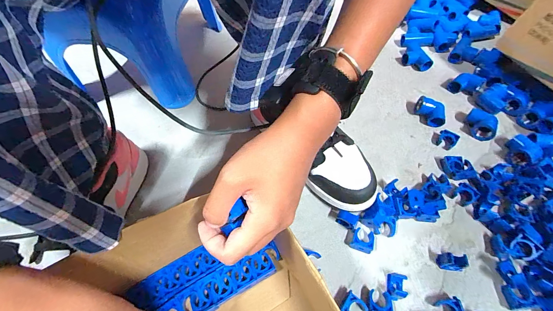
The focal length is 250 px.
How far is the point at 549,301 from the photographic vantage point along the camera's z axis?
11.15 inches

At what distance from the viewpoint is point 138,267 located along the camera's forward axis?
0.925 feet

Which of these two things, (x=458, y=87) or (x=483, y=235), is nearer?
(x=483, y=235)

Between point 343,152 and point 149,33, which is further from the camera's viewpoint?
point 149,33

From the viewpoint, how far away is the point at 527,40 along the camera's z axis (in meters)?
0.42

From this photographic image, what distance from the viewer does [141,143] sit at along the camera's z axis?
0.43 metres

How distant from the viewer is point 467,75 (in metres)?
0.48

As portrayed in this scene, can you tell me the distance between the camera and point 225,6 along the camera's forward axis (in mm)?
222

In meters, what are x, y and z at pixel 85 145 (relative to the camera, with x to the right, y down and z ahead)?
(-0.195, -0.010, 0.258)

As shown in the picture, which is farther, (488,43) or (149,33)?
(488,43)

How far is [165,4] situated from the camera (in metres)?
0.40

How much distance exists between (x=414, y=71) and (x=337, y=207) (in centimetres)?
36.8

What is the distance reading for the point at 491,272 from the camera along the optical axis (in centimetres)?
31.7

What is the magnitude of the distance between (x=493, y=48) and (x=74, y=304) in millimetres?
728

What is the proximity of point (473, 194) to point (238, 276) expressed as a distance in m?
0.34

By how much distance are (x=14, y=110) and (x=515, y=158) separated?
599 millimetres

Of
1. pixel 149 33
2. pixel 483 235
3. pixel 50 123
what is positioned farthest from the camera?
pixel 149 33

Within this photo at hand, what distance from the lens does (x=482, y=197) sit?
0.35 metres

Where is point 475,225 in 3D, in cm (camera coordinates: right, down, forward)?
(27.5, 9.7, 35.0)

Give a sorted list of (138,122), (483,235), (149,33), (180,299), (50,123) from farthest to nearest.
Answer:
(138,122) > (149,33) > (483,235) > (180,299) > (50,123)

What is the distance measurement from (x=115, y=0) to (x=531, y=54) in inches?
25.19

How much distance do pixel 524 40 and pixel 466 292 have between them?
419mm

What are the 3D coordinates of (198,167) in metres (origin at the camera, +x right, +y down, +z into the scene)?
(-0.127, 0.020, 0.412)
